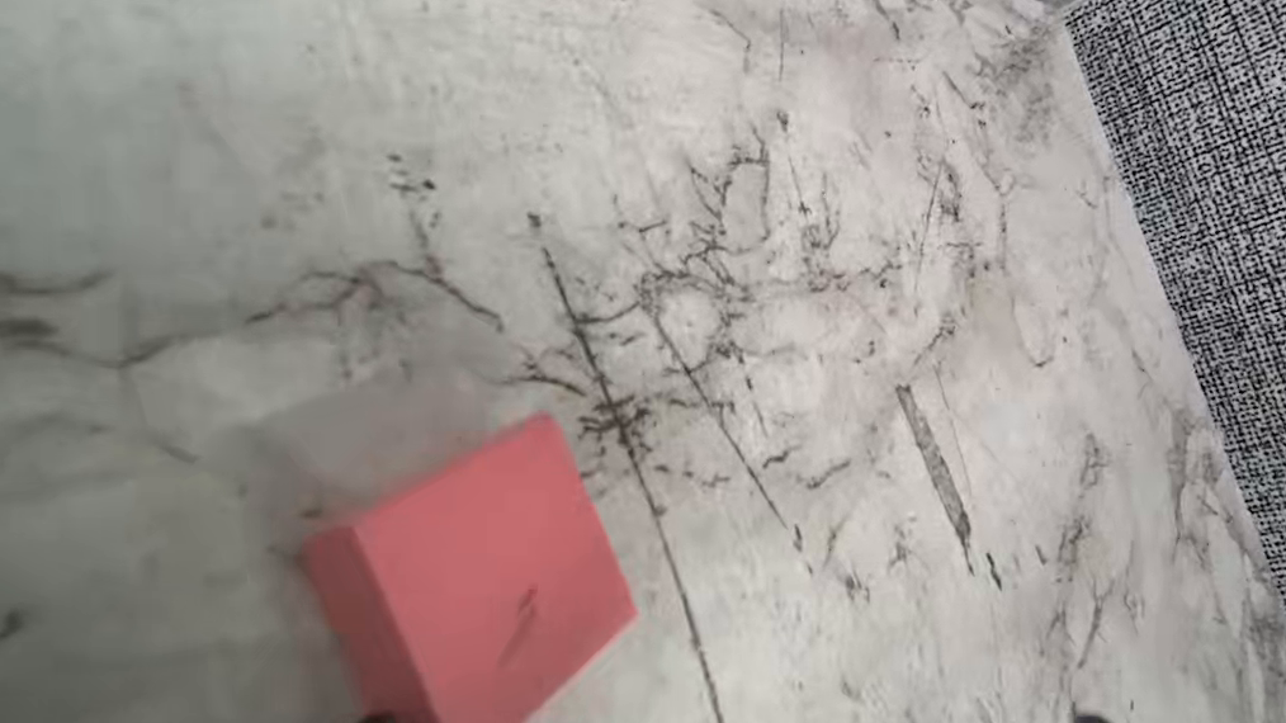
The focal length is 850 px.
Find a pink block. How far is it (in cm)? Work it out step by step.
Pixel: (474, 594)
Opposite edges: (417, 483), (537, 706)
Apparent size = √((537 − 417)² + (706 − 483)²) = 253 px
Real size ≈ 2.8 cm
Depth = focal length × real size / apparent size = 850 × 2.8 / 253 = 9.4 cm
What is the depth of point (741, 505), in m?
0.157
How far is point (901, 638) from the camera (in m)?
0.181
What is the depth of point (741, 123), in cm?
19.4
